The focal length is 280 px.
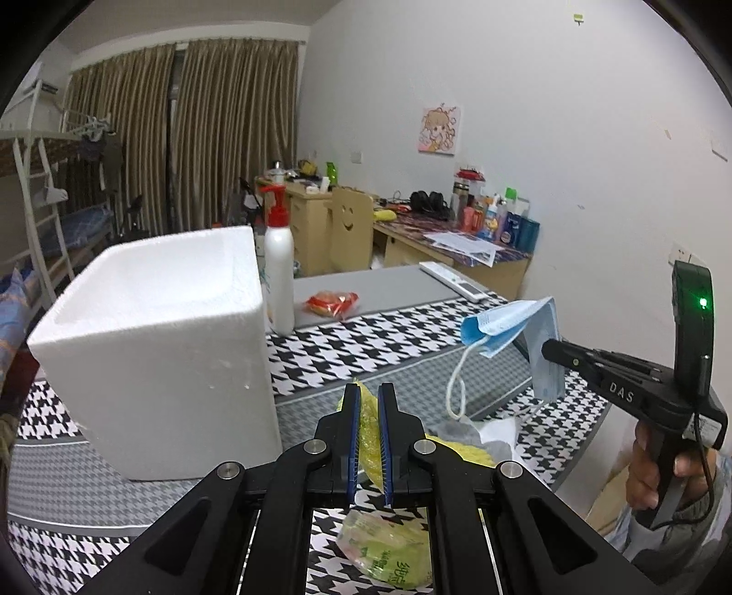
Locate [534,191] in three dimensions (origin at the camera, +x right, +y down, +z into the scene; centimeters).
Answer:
(73.8, -56.5, 100.1)

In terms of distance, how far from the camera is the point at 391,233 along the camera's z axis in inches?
39.94

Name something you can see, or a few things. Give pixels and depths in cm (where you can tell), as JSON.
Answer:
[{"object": "white foam box", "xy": [155, 338], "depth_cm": 11.5}, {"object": "yellow foam net sleeve", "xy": [368, 439]}, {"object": "green packet", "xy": [389, 553], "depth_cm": 14.4}, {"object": "mask", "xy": [508, 325], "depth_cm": 19.4}, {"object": "white pump bottle", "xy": [279, 270], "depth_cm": 33.4}, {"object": "red snack packet", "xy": [331, 301], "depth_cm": 43.6}]

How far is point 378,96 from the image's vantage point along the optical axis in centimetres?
165.4

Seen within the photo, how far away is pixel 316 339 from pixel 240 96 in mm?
3762

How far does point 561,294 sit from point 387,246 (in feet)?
2.59

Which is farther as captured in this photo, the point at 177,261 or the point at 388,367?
the point at 388,367

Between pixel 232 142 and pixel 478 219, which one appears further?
pixel 232 142

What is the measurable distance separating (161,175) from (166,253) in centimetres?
362.0

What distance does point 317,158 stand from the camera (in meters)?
2.71

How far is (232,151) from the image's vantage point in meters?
2.78

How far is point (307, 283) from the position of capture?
530mm

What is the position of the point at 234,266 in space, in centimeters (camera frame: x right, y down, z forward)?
(-9.2, -3.6, 17.7)

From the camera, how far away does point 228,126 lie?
2566 millimetres

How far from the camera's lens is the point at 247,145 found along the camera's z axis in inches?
111.79

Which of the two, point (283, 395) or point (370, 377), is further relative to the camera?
point (370, 377)

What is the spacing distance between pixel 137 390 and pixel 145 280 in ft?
0.53

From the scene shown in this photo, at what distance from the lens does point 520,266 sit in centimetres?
106.8
